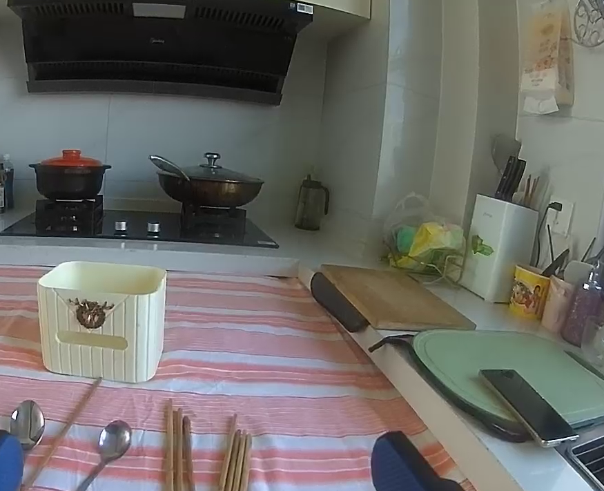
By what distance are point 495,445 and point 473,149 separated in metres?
0.842

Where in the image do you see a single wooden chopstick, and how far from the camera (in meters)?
(61, 436), 0.355 meters

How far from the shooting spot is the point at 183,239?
1057 mm

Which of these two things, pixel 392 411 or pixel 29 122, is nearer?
pixel 392 411

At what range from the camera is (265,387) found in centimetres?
54.4

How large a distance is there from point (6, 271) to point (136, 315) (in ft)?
1.845

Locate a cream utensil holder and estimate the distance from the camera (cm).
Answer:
(103, 321), 46.5 cm

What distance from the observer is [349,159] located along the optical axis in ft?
4.406

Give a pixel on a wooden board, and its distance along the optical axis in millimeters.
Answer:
(396, 299), 793 millimeters

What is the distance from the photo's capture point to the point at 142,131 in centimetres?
139.1

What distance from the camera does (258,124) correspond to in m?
1.516

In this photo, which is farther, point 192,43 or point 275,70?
point 275,70

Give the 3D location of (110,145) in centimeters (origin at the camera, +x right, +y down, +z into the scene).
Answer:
(-65.3, -37.3, 136.4)

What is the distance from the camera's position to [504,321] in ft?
2.818

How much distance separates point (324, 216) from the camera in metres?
1.494

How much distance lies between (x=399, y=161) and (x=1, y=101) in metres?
1.348

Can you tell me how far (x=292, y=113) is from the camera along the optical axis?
1.546 metres

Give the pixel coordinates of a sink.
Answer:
[598,453]

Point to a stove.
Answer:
[140, 226]

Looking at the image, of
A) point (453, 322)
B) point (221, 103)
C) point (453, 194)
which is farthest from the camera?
point (221, 103)

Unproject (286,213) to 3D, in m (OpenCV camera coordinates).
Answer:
(-0.058, -0.120, 1.617)

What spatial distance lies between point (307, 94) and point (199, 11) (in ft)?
1.799

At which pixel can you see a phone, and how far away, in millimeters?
[527,405], 447 millimeters
